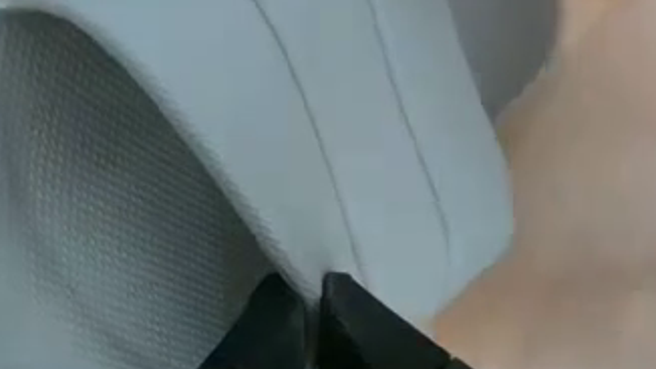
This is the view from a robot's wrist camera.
sensor-to-grey slide at (105, 160) distance - 129 millimetres
closer one (the point at (121, 115), the point at (423, 128)) - the point at (121, 115)
depth at the point at (415, 253) - 146 millimetres
the point at (654, 255) range from camera - 342 millimetres
the point at (176, 91) observed depth - 103 millimetres
the point at (109, 89) z-depth - 126 millimetres
the point at (89, 323) camera distance - 130 millimetres
